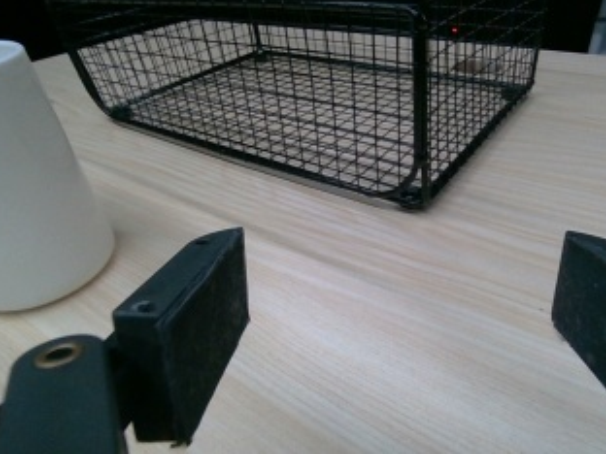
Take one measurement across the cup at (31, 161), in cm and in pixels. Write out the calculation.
Actual span ≈ 10.5 cm
Endpoints: (31, 63), (31, 307)
Apparent span = 307 − 63 = 244 px
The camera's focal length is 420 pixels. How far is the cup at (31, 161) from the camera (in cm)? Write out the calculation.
Distance = focal length × actual span ÷ apparent span = 420 × 10.5 ÷ 244 = 18.1 cm
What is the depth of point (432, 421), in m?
0.14
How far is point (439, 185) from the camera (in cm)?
24.6
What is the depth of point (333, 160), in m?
0.29
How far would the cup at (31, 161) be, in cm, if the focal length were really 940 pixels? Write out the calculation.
Distance = focal length × actual span ÷ apparent span = 940 × 10.5 ÷ 244 = 40.5 cm
